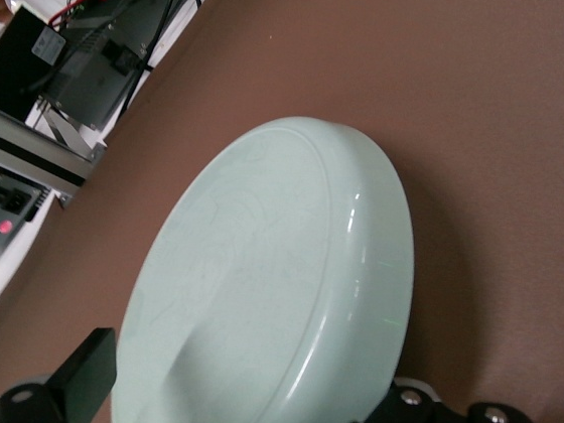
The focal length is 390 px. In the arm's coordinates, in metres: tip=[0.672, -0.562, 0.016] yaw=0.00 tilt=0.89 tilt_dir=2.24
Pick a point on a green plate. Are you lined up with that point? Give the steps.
Green plate: at (273, 266)
Spot straight below the gripper: (231, 338)
Error right in the image ≈ 0.044 m
Error up in the image ≈ 0.012 m
Image right, in the arm's axes = (cos(yaw), sin(yaw)) = (cos(0.00), sin(0.00)) = (1.000, 0.000)
Image up, in the arm's axes = (-sin(yaw), cos(yaw)) = (0.000, 1.000)
Move = error right × image right + error up × image up = 0.044 × (1.000, 0.000) + 0.012 × (0.000, 1.000) = (0.044, 0.012) m
Target = tip + move = (0.672, -0.562) + (0.044, 0.012) = (0.716, -0.550) m
Length of the move = √(0.044² + 0.012²) = 0.046 m
Lined up (within 0.02 m)? 0.046 ≥ 0.02, so no
